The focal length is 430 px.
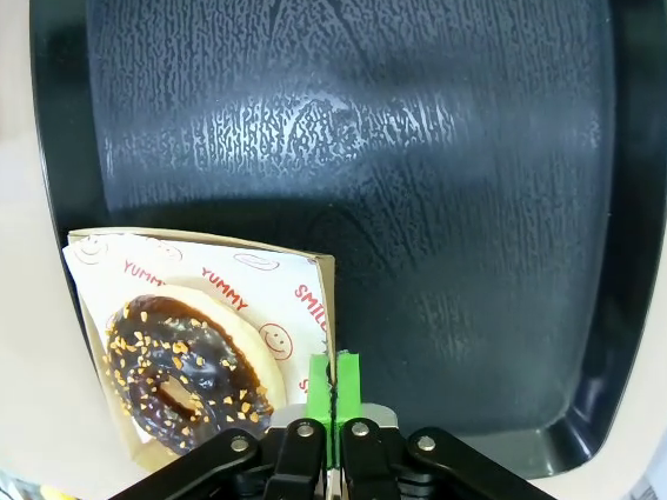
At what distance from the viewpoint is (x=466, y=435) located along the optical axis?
22.6 centimetres

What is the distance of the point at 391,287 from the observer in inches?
7.86

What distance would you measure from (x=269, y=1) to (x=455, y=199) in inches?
4.69

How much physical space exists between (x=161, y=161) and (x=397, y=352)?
14.9cm

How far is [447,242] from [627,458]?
233mm

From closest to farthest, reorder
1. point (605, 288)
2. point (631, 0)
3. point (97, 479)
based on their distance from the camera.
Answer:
point (631, 0) → point (605, 288) → point (97, 479)

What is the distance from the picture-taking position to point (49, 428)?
0.28 m

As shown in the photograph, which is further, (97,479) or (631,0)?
(97,479)

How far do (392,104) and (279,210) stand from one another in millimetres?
68

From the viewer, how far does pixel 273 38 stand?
16.6cm

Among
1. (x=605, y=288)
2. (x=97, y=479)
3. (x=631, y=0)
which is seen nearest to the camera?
(x=631, y=0)

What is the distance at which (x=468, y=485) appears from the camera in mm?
82

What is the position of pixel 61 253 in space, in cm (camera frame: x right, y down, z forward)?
(-13.1, 0.1, 17.7)

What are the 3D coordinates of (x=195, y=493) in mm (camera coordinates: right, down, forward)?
(-32, 56, 83)

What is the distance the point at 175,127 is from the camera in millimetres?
182

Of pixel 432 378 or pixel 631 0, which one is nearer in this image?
pixel 631 0

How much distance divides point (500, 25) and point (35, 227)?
0.885 feet

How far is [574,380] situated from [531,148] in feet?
0.44

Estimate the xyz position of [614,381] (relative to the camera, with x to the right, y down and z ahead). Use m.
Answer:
(0.150, 0.069, 0.185)

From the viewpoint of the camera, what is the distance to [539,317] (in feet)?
0.65

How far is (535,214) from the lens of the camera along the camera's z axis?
0.598 ft

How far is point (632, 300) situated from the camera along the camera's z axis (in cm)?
17.2

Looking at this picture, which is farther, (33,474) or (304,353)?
(33,474)
